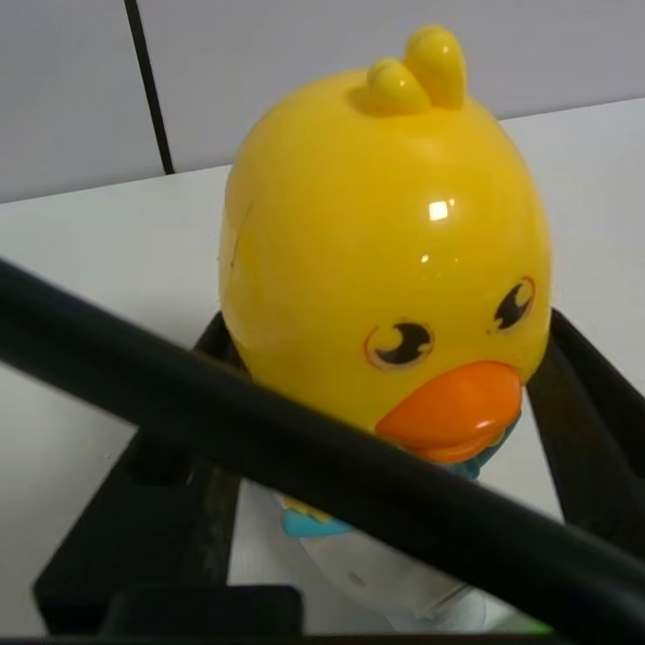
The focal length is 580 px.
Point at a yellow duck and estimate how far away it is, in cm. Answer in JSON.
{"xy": [375, 215], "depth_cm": 7.4}
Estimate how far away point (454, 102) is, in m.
0.078
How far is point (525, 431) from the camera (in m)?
0.182
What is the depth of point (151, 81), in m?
0.218
